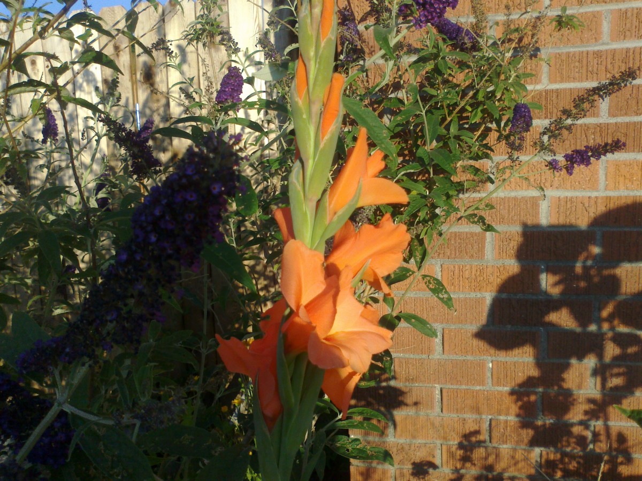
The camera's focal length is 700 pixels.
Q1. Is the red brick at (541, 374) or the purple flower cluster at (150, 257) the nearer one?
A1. The purple flower cluster.

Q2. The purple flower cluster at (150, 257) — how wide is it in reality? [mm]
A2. About 50 millimeters.

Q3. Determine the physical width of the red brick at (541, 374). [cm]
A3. About 5.0 centimeters.

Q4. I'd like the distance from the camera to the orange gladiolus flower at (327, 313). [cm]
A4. About 47.8 centimeters.

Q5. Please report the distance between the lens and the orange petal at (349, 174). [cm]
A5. About 50.0 centimeters.

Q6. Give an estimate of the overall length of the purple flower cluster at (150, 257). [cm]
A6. About 24.1 centimeters.

